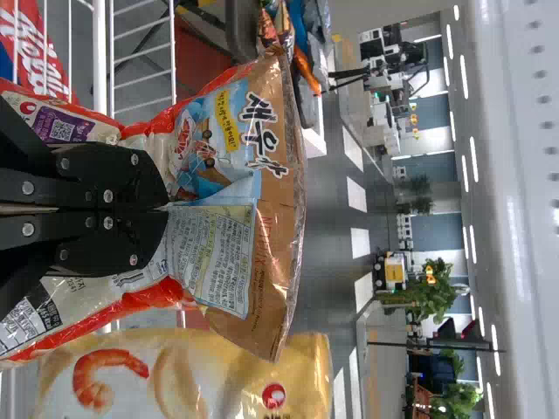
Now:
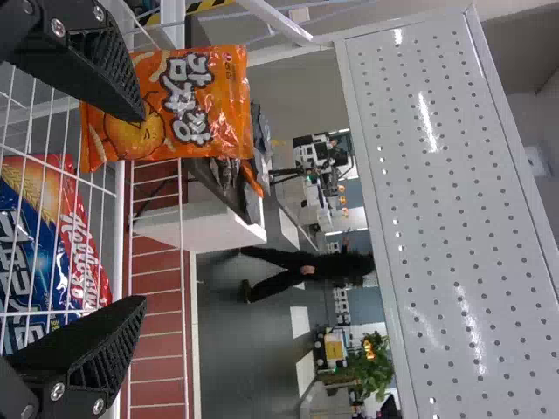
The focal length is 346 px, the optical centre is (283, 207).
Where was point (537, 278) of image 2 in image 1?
out of view
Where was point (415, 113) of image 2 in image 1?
out of view
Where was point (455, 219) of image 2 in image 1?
out of view
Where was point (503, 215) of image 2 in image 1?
out of view
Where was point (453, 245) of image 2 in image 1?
out of view
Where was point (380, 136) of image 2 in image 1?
out of view
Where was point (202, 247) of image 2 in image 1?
hidden
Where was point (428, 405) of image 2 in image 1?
out of view
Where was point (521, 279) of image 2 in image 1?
out of view
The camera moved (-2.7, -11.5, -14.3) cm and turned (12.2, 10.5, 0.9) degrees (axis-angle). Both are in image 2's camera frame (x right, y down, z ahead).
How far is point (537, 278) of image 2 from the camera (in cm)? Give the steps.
In image 1: out of view, so can't triangulate
Estimated depth ≈ 36.5 cm
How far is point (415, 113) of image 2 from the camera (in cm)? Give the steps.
In image 1: out of view, so can't triangulate
Estimated depth ≈ 43.8 cm
